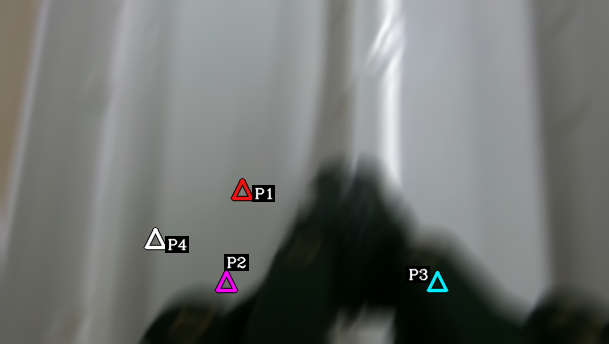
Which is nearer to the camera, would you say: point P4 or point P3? Of point P4 and point P3, the camera is closer to point P3.
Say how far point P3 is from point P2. In the real scene, point P3 and point P2 are separated by 13.2 cm, point to point.
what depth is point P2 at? The camera depth at point P2 is 17.6 cm.
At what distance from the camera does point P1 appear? From the viewpoint of this photo, point P1 is 18.4 cm away.
